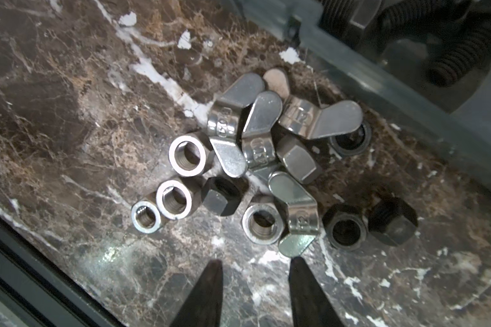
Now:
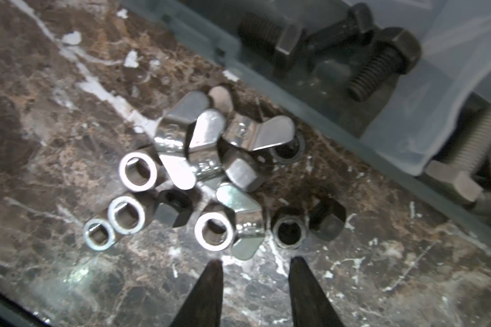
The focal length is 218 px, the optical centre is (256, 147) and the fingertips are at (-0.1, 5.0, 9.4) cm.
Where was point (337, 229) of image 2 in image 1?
[406, 233]
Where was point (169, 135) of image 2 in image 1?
[222, 119]
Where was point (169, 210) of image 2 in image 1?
[219, 198]
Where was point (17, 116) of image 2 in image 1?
[75, 97]
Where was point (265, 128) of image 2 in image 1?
[327, 114]
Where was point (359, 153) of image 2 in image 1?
[442, 144]
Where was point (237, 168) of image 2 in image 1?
[294, 157]
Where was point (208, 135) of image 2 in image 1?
[263, 120]
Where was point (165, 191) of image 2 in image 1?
[213, 178]
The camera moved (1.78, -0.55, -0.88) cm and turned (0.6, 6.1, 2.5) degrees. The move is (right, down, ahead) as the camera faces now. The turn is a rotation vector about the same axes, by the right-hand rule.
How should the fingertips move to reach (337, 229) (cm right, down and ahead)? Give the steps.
Match in image 1: (406, 233)
Lens distortion: small
With the camera's turn undone = (406, 233) rotated by (-0.6, -6.1, -2.5) degrees = (378, 224)
Disparity in x = 378 - 337 = 41 px
Pixels from centre = 378 - 256 = 122 px
Depth = (focal length * move right - pixels from centre * move ahead) / disparity = (218 * 1.78 - 122 * (-0.88)) / 41 = (388.04 - (-107.36)) / 41 = 495.4 / 41 = 12.1 cm
Right of the camera ≈ 4.5 cm
Down from the camera ≈ 4.2 cm
From the fingertips = (right, down, depth) - fingertips = (4.5, 4.2, 12.1) - (-0.1, 5.0, 9.4) = (4.6, -0.8, 2.7) cm
Would the fingertips close on that exact spot? no
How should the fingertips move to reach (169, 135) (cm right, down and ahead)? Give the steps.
Match in image 1: (222, 119)
Lens distortion: small
With the camera's turn undone = (222, 119) rotated by (-0.6, -6.1, -2.5) degrees = (197, 123)
Disparity in x = 197 - 169 = 28 px
Pixels from centre = 197 - 256 = -59 px
Depth = (focal length * move right - pixels from centre * move ahead) / disparity = (218 * 1.78 - (-59) * (-0.88)) / 28 = (388.04 - 51.92) / 28 = 336.12 / 28 = 12.0 cm
Right of the camera = (x - centre x) * depth / focal length = (169 - 256) * 12.0 / 218 = -4.8 cm
Down from the camera = (y - centre y) * depth / focal length = (135 - 147) * 12.0 / 218 = -0.7 cm
From the fingertips = (right, down, depth) - fingertips = (-4.8, -0.7, 12.0) - (-0.1, 5.0, 9.4) = (-4.7, -5.7, 2.6) cm
Would the fingertips close on that exact spot? no
